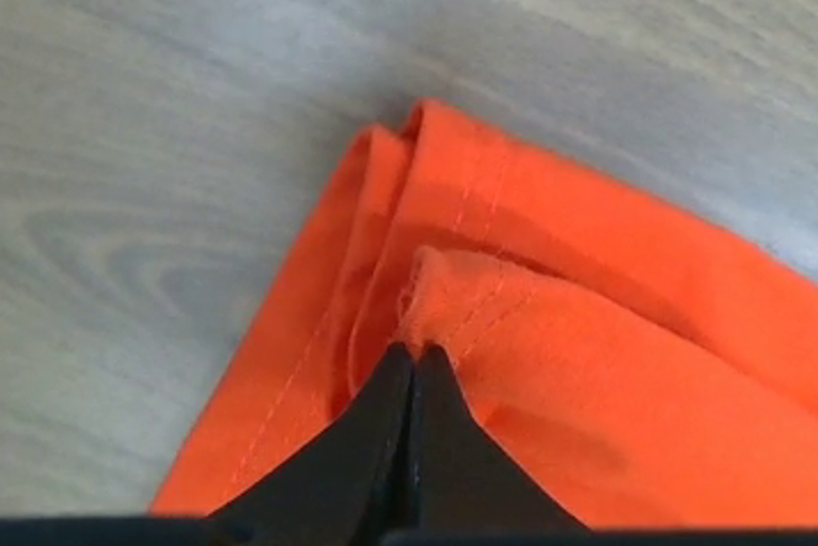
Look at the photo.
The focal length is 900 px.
**Question:** whats the distance to the cloth at (667, 379) from the gripper fingers
**Answer:** 6.2 centimetres

